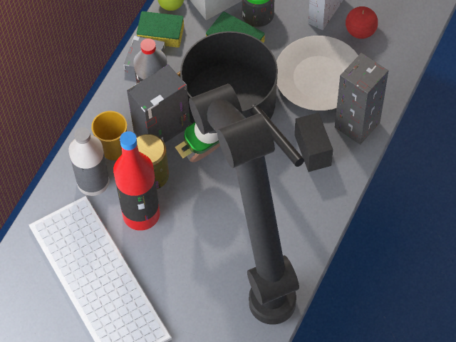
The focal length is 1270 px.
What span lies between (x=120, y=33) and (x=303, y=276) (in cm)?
135.9

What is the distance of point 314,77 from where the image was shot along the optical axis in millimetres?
2719

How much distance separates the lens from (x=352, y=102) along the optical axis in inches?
99.77

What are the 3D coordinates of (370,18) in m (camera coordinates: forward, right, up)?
(2.721, 0.305, 0.327)

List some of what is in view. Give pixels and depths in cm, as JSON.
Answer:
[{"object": "box", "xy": [159, 105], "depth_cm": 252.0}, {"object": "sponge", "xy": [161, 28], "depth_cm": 274.9}]

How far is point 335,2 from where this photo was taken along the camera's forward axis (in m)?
2.767

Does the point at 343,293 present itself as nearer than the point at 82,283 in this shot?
No

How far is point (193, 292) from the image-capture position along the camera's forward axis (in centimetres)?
248.7

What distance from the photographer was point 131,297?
2.469m

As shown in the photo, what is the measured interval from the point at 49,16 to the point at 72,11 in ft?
0.423

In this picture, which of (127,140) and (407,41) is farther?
(407,41)

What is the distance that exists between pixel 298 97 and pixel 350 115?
0.506 feet

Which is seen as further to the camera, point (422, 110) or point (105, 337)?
point (422, 110)

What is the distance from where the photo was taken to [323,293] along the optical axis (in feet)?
10.694

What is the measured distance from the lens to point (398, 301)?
127.79 inches

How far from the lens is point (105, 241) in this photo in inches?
99.39

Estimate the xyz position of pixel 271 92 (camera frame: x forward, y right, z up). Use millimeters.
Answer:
(2578, 89, 158)

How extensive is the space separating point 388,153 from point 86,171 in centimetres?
119.2
